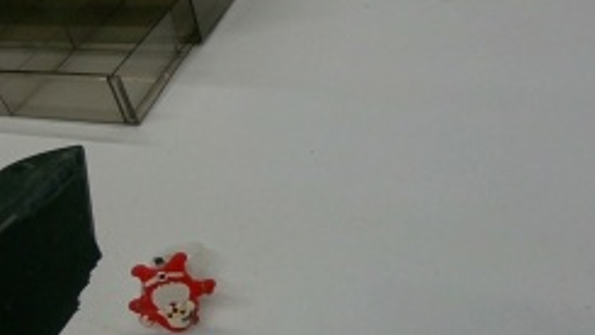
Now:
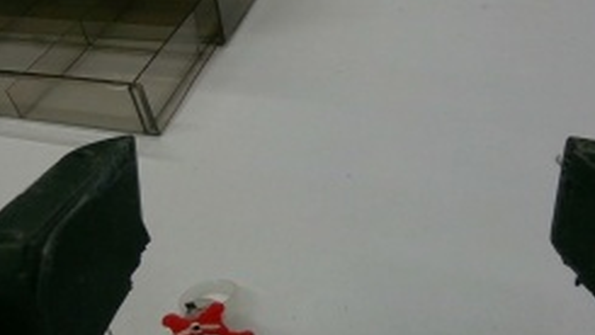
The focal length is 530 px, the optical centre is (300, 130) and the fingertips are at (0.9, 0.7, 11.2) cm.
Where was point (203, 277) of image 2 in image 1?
[173, 241]
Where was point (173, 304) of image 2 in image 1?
[142, 259]
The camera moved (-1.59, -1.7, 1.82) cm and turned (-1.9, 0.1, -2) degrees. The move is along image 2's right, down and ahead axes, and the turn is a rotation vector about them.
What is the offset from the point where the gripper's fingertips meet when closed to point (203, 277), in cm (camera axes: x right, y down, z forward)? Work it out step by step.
In image 1: (173, 241)
Lens distortion: small
With the camera's turn undone = (173, 241) rotated by (1.9, -0.1, 2) degrees = (169, 218)
Parallax in y = 218 - 277 = -59 px
Pixels from centre = 218 - 130 = 88 px
Depth = (focal length * move down - pixels from centre * move ahead) / parallax = (530 * (-1.7) - 88 * 1.82) / (-59) = (-901 - 160.16) / (-59) = -1061.16 / (-59) = 18.0 cm
Right of the camera = (x - centre x) * depth / focal length = (203 - 300) * 18.0 / 530 = -3.3 cm
Down from the camera = (y - centre y) * depth / focal length = (277 - 130) * 18.0 / 530 = 5.0 cm
Offset = (right, down, depth) - fingertips = (-3.3, 5.0, 18.0) - (0.9, 0.7, 11.2) = (-4.2, 4.3, 6.8) cm
Would the fingertips close on that exact spot? no
